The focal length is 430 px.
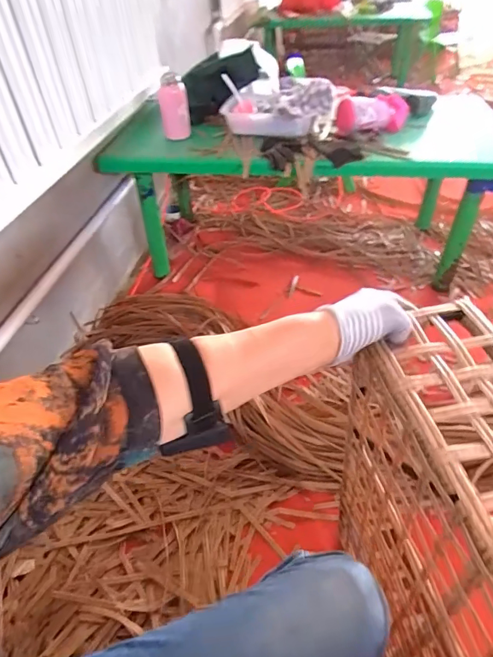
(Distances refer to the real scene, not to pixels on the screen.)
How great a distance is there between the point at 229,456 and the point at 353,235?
49.42 inches

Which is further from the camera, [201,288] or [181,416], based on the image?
[201,288]

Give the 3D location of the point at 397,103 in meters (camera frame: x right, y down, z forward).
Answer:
(0.491, -0.732, 1.394)

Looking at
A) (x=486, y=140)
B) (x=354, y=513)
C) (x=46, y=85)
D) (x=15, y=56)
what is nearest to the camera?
(x=354, y=513)

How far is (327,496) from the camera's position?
99.8cm

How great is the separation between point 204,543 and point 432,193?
5.287 ft

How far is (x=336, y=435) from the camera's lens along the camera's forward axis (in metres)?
1.058

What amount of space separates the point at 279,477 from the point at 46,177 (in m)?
0.958

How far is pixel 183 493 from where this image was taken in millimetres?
1023

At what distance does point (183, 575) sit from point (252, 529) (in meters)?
0.175

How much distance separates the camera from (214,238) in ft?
6.956

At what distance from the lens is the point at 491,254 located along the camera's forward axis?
178.4 centimetres

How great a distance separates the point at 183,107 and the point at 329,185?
44.83 inches

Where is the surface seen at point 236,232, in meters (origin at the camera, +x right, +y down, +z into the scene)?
(-0.050, -0.475, 2.124)

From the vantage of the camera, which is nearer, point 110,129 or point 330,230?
point 110,129

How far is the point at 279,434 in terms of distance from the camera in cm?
108.3

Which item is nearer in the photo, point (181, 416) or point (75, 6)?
point (181, 416)

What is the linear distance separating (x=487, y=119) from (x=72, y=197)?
1497mm

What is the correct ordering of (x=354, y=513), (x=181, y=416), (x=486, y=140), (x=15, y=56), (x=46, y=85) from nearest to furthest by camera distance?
(x=181, y=416) → (x=354, y=513) → (x=15, y=56) → (x=46, y=85) → (x=486, y=140)

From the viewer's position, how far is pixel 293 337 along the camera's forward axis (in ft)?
1.289

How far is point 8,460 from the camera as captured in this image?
25.4cm

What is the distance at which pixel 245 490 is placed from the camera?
40.06 inches

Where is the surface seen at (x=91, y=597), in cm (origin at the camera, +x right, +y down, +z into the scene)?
(-30.7, 53.3, 85.2)
